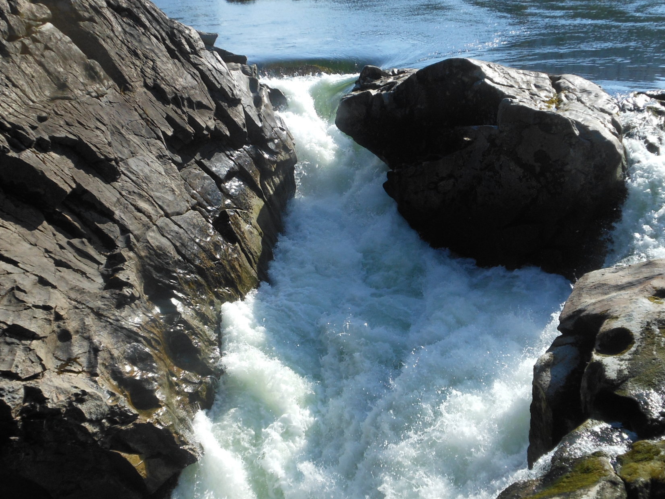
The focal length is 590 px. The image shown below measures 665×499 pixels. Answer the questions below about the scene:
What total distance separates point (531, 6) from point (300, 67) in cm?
2068

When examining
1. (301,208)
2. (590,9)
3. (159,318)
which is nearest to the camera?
(159,318)

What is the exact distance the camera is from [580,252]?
12.8 metres

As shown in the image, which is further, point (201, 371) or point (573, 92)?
point (573, 92)

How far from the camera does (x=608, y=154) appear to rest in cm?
1237

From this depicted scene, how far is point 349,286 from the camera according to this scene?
12.9 meters

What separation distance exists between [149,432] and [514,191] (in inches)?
357

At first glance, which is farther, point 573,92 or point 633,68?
point 633,68

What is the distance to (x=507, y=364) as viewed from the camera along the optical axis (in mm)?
10104

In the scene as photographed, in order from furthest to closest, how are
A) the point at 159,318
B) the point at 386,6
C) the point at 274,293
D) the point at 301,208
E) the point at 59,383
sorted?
the point at 386,6 → the point at 301,208 → the point at 274,293 → the point at 159,318 → the point at 59,383

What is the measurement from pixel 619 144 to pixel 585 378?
7.48 m

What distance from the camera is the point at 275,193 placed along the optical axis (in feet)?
48.6

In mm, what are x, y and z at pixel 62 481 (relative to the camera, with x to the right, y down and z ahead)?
(-3407, 2923, 7649)

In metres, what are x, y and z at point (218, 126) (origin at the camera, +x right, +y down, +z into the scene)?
(-2.61, -2.86, 13.49)

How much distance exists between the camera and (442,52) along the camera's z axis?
25.7 m

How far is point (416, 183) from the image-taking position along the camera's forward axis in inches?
566

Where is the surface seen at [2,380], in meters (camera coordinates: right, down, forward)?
(-3.91, 1.55, 7.14)

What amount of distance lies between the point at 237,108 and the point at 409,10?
2884 centimetres

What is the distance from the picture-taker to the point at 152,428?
8357mm

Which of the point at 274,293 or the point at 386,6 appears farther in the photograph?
the point at 386,6

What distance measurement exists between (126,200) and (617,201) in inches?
404

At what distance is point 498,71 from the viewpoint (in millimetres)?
14380

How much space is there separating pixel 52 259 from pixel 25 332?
1.39 meters
